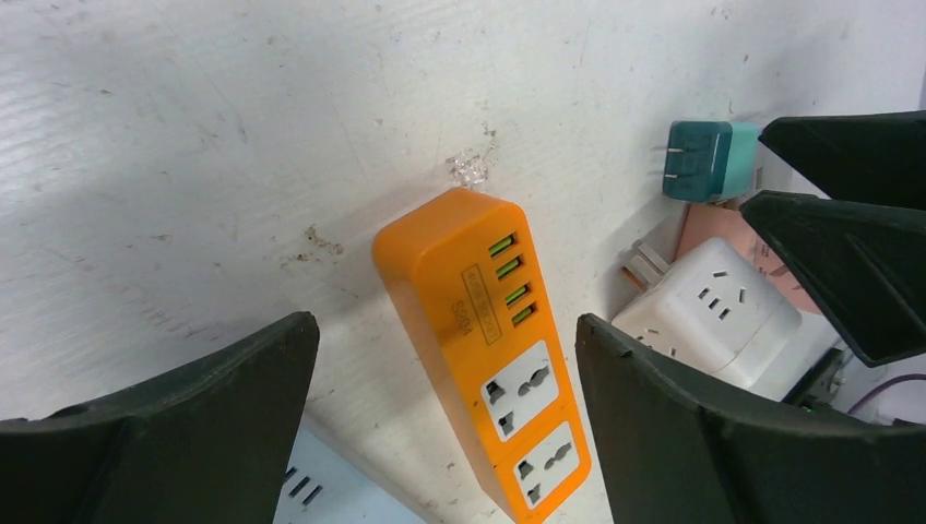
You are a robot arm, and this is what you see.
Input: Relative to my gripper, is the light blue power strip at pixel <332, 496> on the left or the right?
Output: left
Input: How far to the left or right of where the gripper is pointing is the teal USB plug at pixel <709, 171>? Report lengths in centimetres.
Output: right 13.2
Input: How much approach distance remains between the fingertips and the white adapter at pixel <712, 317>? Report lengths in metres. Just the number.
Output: 0.038
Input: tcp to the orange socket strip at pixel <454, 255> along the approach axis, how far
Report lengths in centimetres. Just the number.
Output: 2.0
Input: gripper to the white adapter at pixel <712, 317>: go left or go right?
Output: right
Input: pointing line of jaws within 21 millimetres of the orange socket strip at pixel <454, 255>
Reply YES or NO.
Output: YES
